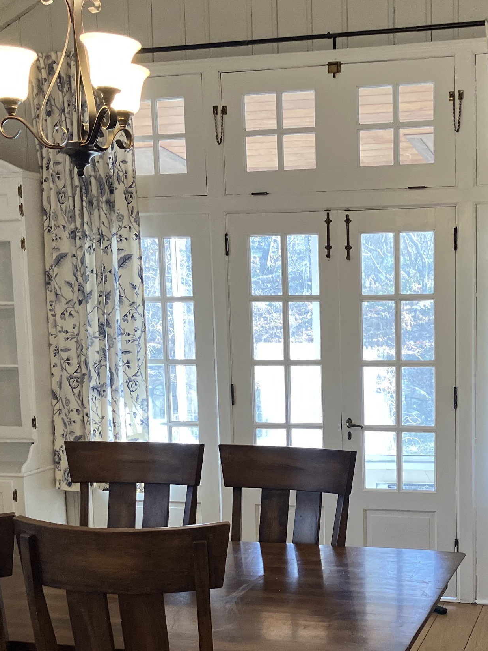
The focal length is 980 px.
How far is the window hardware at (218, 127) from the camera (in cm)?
510.0
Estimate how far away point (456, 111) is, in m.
4.795
